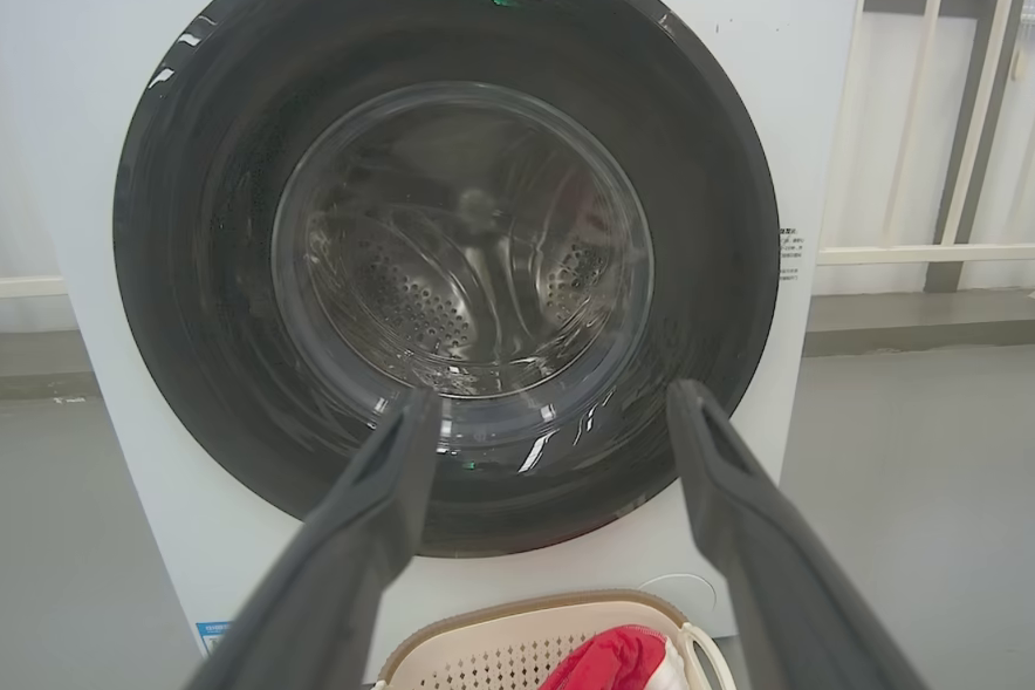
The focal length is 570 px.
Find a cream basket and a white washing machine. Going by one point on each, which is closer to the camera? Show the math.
Cream basket: pixel (466, 671), depth ≈ 54.9 cm
White washing machine: pixel (425, 123), depth ≈ 42.3 cm
Compare the depths: 42.3 < 54.9
Closer: white washing machine
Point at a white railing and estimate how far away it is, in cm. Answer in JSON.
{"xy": [1019, 238], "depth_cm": 159.6}
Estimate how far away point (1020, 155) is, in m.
1.525
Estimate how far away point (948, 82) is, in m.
1.451
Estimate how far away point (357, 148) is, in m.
0.425
